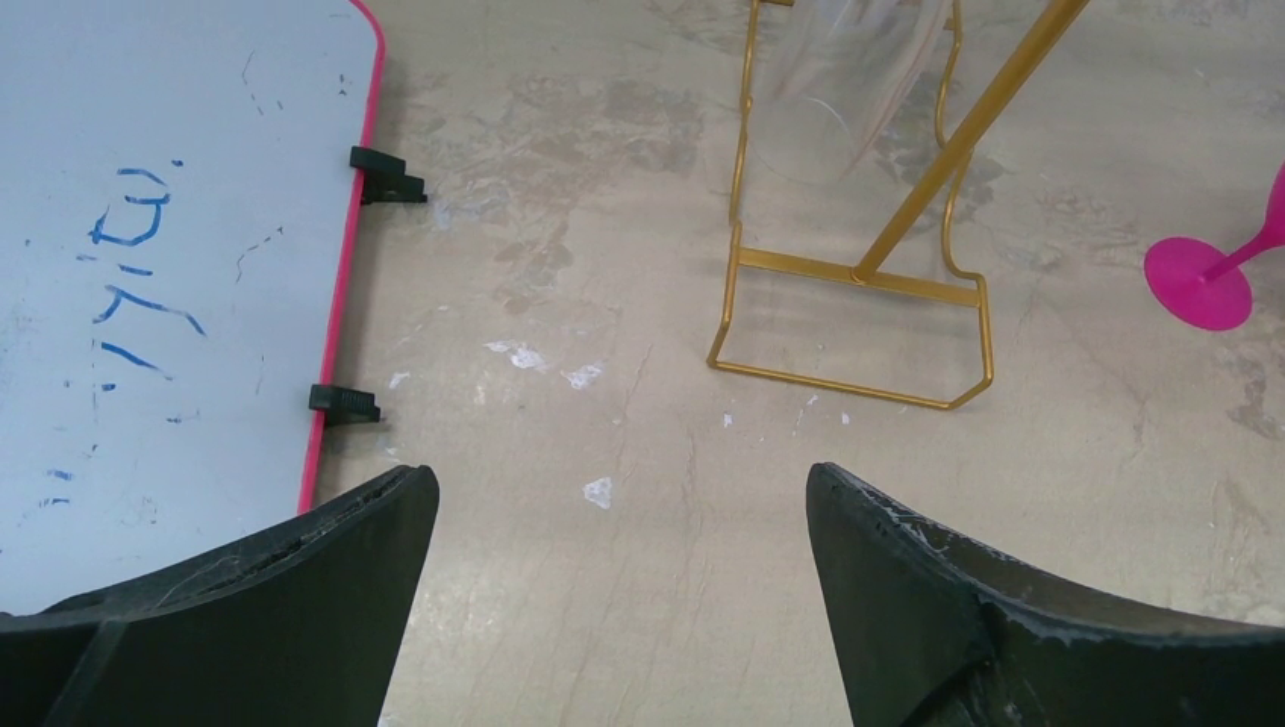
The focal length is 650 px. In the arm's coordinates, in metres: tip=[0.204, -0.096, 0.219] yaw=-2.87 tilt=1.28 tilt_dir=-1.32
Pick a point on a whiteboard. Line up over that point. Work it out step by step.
Whiteboard: pixel (190, 106)
Spot straight below the gripper: (604, 592)
Gap right in the picture ≈ -0.212 m
Gap up in the picture ≈ 0.208 m
Picture right, in the arm's axes = (cos(yaw), sin(yaw)) = (cos(-2.87), sin(-2.87)) = (-0.963, -0.268)
Picture up, in the arm's axes = (-sin(yaw), cos(yaw)) = (0.268, -0.963)
Move = gap right × picture right + gap up × picture up = -0.212 × (-0.963, -0.268) + 0.208 × (0.268, -0.963) = (0.260, -0.143) m
Goal = tip + move = (0.204, -0.096) + (0.260, -0.143) = (0.464, -0.239) m
Distance to move = √(0.260² + (-0.143)²) = 0.297 m
Lined up to begin with (within 0.02 m)? 0.297 ≥ 0.02, so no
